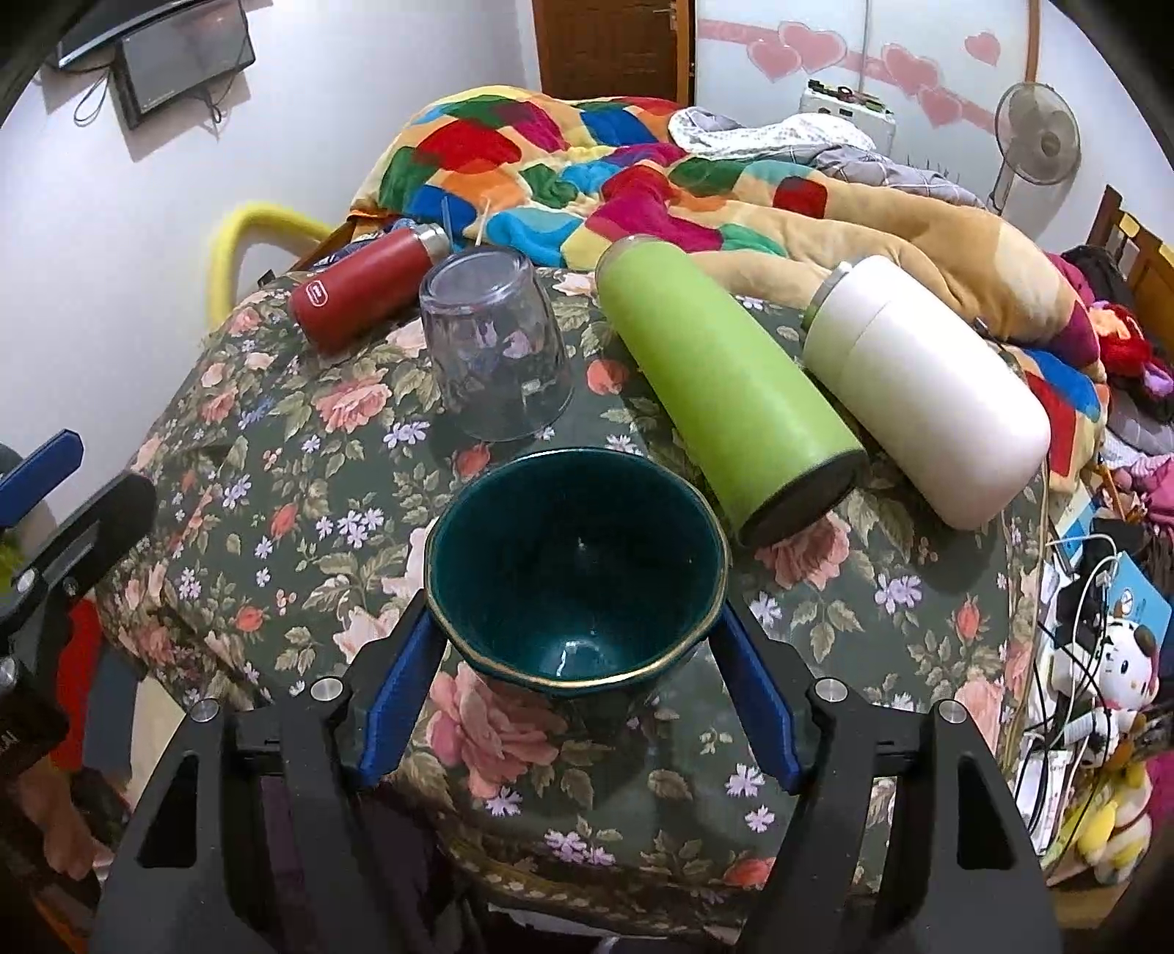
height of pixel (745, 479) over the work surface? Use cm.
~4.6 centimetres
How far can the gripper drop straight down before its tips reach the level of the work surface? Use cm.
~5.8 centimetres
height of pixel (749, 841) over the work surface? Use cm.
~0.0 centimetres
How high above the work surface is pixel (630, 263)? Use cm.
~5.7 centimetres
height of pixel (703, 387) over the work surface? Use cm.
~4.8 centimetres
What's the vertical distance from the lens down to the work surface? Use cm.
~18.7 centimetres
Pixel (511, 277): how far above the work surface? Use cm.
~7.9 centimetres
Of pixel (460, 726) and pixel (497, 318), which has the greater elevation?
Pixel (497, 318)
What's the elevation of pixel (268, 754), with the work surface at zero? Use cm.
~12.1 centimetres
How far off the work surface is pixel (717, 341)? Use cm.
~5.7 centimetres
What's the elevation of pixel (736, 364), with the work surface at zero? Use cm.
~5.7 centimetres
